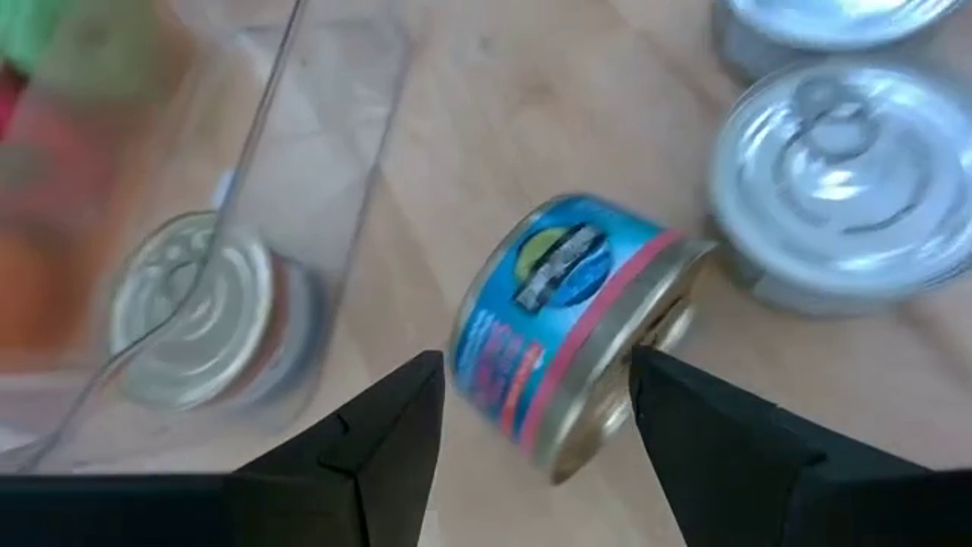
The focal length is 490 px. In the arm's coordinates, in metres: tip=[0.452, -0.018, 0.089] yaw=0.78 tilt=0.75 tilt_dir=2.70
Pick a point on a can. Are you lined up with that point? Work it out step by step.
Can: pixel (570, 335)
Going straight down, the gripper lands at: (543, 369)
Error right in the picture ≈ 0.006 m
Error up in the picture ≈ 0.008 m
Picture right, in the arm's axes = (cos(yaw), sin(yaw)) = (cos(0.78), sin(0.78)) = (0.711, 0.703)
Picture up, in the arm's axes = (-sin(yaw), cos(yaw)) = (-0.703, 0.711)
Move = error right × picture right + error up × picture up = 0.006 × (0.711, 0.703) + 0.008 × (-0.703, 0.711) = (-0.001, 0.010) m
New position = tip + move = (0.452, -0.018) + (-0.001, 0.010) = (0.451, -0.008) m
Distance to move = √((-0.001)² + 0.010²) = 0.010 m
Lined up (within 0.02 m)? 0.010 < 0.02, so yes
